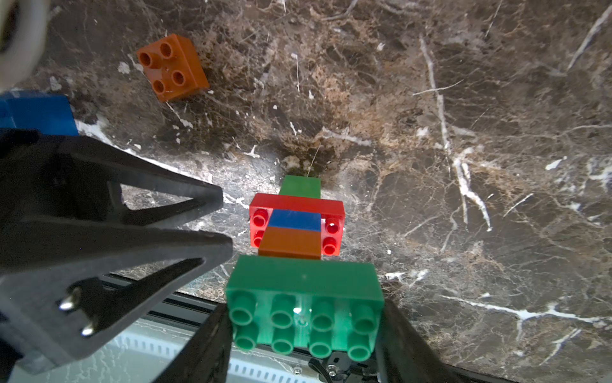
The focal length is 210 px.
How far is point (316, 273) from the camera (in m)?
0.093
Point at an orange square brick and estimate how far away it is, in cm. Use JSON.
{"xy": [169, 59], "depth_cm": 14.2}
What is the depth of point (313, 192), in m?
0.168
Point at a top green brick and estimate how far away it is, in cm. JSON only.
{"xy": [298, 186], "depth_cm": 17.3}
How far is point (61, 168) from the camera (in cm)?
10.6
